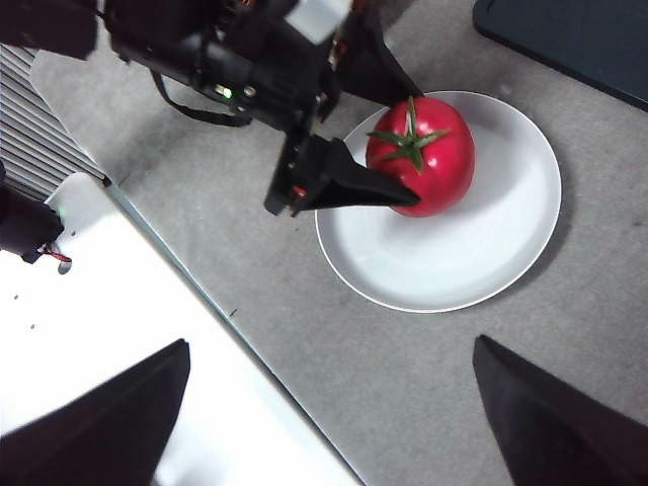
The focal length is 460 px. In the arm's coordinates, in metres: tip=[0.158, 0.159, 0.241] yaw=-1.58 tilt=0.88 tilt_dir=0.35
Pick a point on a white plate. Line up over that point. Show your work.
White plate: at (443, 262)
Spot straight below the gripper: (458, 416)
Offset right in the image: about 0.002 m
Offset up in the image: about 0.107 m
Image right, in the arm's axes = (cos(yaw), sin(yaw)) = (cos(-1.58), sin(-1.58)) = (-0.009, -1.000)
Image up, in the arm's axes = (-sin(yaw), cos(yaw)) = (1.000, -0.009)
Move = offset right * image right + offset up * image up = 0.002 * (-0.009, -1.000) + 0.107 * (1.000, -0.009) = (0.107, -0.003) m
New position = tip + move = (0.158, 0.159) + (0.107, -0.003) = (0.265, 0.156) m
Distance to move = sqrt(0.107^2 + (-0.003)^2) = 0.107 m
Lined up already (within 0.02 m)? 0.107 >= 0.02, so no
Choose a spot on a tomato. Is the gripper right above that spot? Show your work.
Tomato: at (421, 147)
Spot straight below the gripper: (458, 416)
Offset right in the image: about 0.006 m (as if seen from straight overhead; perspective puts the point's pixel left of the landing spot)
Offset up in the image: about 0.160 m
Image right, in the arm's axes = (cos(yaw), sin(yaw)) = (cos(-1.58), sin(-1.58)) = (-0.009, -1.000)
Image up, in the arm's axes = (-sin(yaw), cos(yaw)) = (1.000, -0.009)
Move = offset right * image right + offset up * image up = 0.006 * (-0.009, -1.000) + 0.160 * (1.000, -0.009) = (0.160, -0.007) m
New position = tip + move = (0.158, 0.159) + (0.160, -0.007) = (0.318, 0.152) m
Distance to move = sqrt(0.160^2 + (-0.007)^2) = 0.160 m
Lined up (within 0.02 m)? 0.160 >= 0.02, so no
